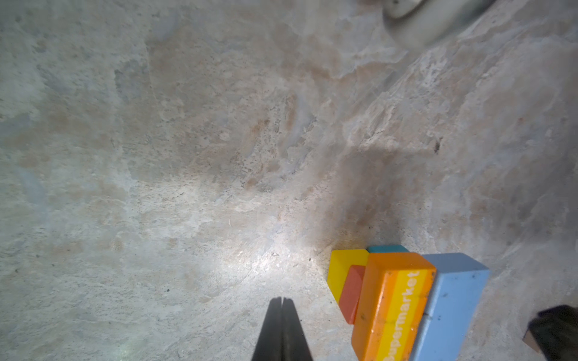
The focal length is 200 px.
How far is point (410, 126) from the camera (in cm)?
13.8
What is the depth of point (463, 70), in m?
0.13
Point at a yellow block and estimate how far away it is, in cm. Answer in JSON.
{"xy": [344, 258], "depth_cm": 14.6}
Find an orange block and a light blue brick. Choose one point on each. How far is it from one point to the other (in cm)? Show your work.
Orange block: pixel (398, 279), depth ≈ 9.5 cm
Light blue brick: pixel (462, 275), depth ≈ 10.0 cm
Offset in the image plane ≈ 3.4 cm
Depth offset = 10.0 - 9.5 = 0.5 cm
Straight-line distance = √(offset in the image plane² + depth offset²) = √(3.4² + 0.5²) = 3.4 cm
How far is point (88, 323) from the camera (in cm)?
14.7
